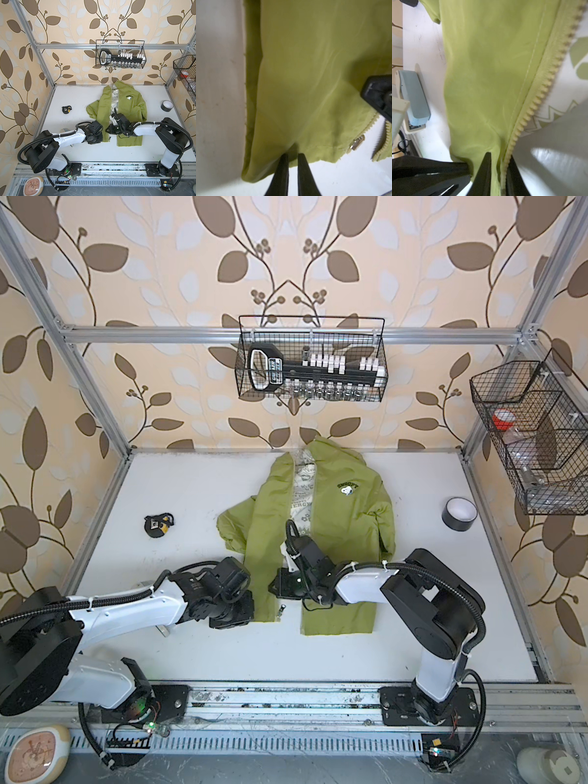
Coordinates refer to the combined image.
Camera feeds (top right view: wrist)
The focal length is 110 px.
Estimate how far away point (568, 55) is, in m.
0.056
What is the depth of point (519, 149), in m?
0.104
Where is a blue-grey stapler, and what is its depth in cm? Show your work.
Location: (413, 98)
Edge pixels: (408, 70), (418, 131)
Apparent size = √((418 − 408)² + (131 − 70)²) = 62 px
Real size ≈ 14.7 cm
Distance = focal length × real size ÷ apparent size = 110 × 14.7 ÷ 62 = 26.1 cm
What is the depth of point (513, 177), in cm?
6.5
